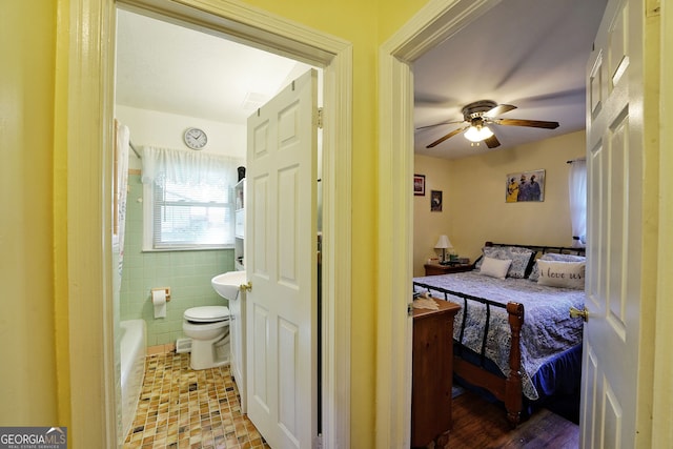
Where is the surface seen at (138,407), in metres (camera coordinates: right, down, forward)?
(-1.43, 1.32, 1.99)

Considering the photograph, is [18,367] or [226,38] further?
[226,38]

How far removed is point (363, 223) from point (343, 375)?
25.1 inches

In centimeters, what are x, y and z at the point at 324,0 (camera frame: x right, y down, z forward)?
(-5, -90, 111)

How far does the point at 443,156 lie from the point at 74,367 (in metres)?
4.87

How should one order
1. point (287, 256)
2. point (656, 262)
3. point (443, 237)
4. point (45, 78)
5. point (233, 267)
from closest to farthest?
point (656, 262)
point (45, 78)
point (287, 256)
point (233, 267)
point (443, 237)

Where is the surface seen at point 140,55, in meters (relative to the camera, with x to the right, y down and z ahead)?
(-1.37, -1.18, 1.92)

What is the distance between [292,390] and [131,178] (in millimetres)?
2661

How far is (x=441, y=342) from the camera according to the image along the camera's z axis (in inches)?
59.2

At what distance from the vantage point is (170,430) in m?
1.76

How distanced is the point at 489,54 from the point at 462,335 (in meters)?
2.03

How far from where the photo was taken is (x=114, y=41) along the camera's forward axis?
81 cm

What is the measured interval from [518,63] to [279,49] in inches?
71.2

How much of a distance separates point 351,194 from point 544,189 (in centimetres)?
377

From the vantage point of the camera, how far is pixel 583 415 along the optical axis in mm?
1114

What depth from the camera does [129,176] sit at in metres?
2.77

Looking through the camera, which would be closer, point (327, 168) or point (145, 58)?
point (327, 168)

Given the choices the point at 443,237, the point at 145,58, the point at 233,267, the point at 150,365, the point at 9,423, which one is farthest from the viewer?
the point at 443,237

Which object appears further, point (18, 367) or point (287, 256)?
point (287, 256)

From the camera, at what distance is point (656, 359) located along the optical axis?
435 millimetres

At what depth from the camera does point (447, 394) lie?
1553mm

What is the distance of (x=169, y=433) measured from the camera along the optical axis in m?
1.74

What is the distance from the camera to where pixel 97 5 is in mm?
743
